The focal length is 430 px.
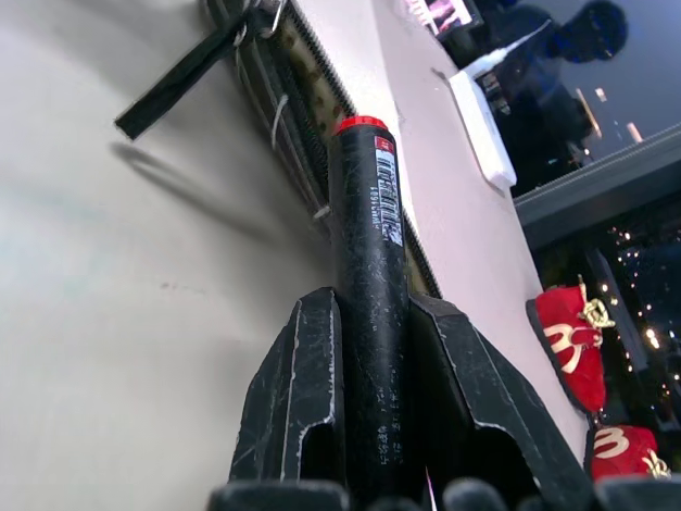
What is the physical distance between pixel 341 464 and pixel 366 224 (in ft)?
0.16

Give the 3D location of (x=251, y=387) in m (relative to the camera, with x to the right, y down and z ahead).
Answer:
(-0.014, 0.021, 0.067)

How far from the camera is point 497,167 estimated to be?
61.2 centimetres

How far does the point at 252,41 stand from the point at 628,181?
3.157 ft

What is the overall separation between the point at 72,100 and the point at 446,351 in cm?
14.1

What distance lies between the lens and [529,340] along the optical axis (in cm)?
46.2

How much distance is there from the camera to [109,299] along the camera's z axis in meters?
0.12

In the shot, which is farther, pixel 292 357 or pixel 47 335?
pixel 47 335

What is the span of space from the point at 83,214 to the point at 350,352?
0.09m

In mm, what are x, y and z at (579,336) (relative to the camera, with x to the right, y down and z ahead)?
(263, 89, 467)

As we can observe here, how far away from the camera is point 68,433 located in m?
0.10

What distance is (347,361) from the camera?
79mm

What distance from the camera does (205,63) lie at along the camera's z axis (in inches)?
5.69

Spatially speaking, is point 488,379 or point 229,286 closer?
point 488,379

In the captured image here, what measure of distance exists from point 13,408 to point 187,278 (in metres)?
0.06

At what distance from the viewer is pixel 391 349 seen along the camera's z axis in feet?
0.26

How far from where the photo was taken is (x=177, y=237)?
14.6cm

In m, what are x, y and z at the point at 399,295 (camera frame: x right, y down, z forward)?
(0.012, 0.008, 0.086)

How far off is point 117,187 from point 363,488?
117 mm

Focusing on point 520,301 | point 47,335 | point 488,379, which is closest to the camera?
point 488,379

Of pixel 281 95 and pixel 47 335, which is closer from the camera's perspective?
pixel 47 335

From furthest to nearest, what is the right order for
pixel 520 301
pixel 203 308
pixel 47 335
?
1. pixel 520 301
2. pixel 203 308
3. pixel 47 335

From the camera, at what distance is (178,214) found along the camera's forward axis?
0.15 m
